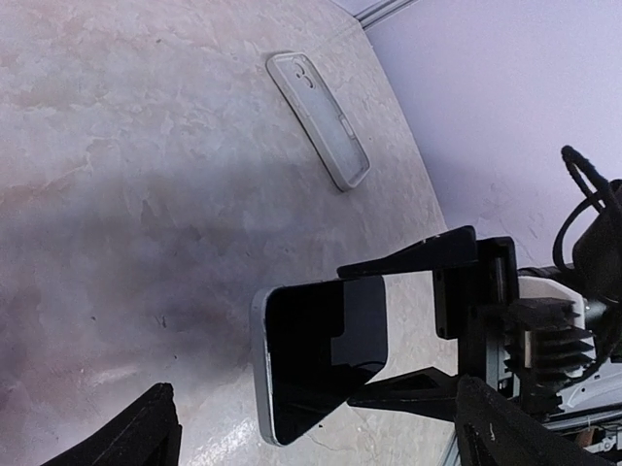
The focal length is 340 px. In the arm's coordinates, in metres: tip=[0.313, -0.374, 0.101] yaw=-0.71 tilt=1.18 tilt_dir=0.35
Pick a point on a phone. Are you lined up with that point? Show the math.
Phone: pixel (321, 345)
Where the gripper would land if it went straight down: (173, 395)
Gap right in the image: about 0.046 m
Gap up in the image: about 0.028 m
Image right, in the arm's axes = (cos(yaw), sin(yaw)) = (cos(-0.71), sin(-0.71)) = (0.758, -0.652)
Image up, in the arm's axes = (-sin(yaw), cos(yaw)) = (0.652, 0.758)
Move = gap right * image right + gap up * image up = 0.046 * (0.758, -0.652) + 0.028 * (0.652, 0.758) = (0.053, -0.009) m
Target = tip + move = (0.313, -0.374) + (0.053, -0.009) = (0.366, -0.383) m
Distance to move = sqrt(0.053^2 + (-0.009)^2) = 0.054 m
Lined up (within 0.02 m)? 0.054 >= 0.02, so no
